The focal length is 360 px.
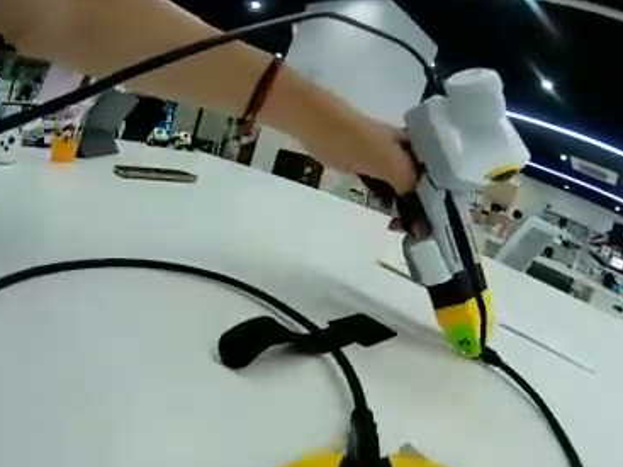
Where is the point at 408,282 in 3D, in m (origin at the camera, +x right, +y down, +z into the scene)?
(0.112, 0.057, 0.404)

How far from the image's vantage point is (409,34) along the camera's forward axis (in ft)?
9.687

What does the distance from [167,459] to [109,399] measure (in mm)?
36

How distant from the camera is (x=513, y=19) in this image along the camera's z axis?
8.126ft

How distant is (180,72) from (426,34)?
11.958 ft

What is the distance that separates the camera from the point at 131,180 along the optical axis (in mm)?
556

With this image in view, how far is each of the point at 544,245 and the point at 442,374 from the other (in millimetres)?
1168

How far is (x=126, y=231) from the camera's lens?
12.06 inches

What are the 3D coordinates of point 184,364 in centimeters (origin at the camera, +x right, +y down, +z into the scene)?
(-6.0, 5.8, 15.0)

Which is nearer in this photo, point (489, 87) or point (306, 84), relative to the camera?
point (489, 87)

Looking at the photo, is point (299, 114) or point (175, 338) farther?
point (299, 114)

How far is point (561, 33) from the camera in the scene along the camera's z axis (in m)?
2.256

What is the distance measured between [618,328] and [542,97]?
13.700 feet

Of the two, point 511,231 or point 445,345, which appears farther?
point 511,231

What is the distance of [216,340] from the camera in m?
0.178

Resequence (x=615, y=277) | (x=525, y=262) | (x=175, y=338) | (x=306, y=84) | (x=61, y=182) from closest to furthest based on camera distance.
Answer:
(x=175, y=338) < (x=306, y=84) < (x=61, y=182) < (x=525, y=262) < (x=615, y=277)

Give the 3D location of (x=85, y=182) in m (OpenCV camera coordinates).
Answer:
(-0.341, -0.087, 0.459)

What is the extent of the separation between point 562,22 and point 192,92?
337.2 centimetres

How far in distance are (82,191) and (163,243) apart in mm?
218

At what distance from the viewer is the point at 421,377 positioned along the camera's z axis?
19.3cm

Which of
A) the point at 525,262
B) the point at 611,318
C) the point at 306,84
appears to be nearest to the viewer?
the point at 306,84

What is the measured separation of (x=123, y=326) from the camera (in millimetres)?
162

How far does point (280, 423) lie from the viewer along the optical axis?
129 mm
